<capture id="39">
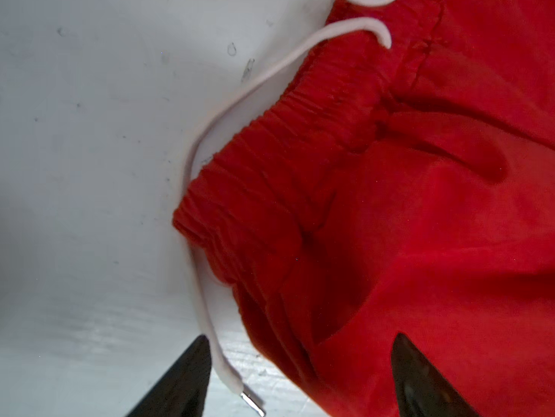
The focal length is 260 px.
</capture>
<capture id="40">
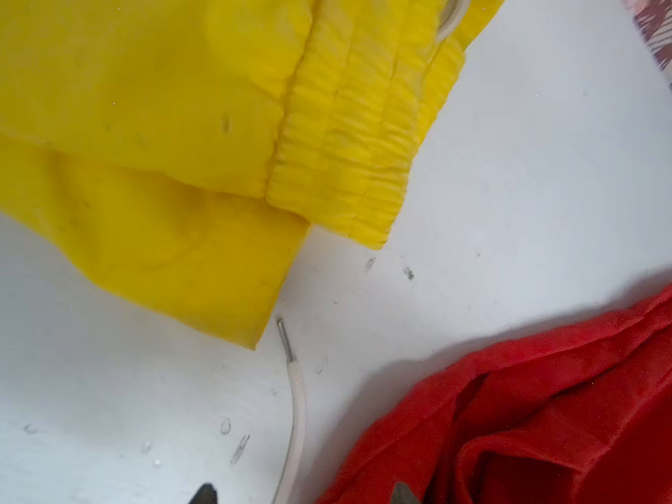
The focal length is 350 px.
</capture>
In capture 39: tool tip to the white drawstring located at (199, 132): 0.093 meters.
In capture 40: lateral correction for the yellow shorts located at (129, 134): Left.
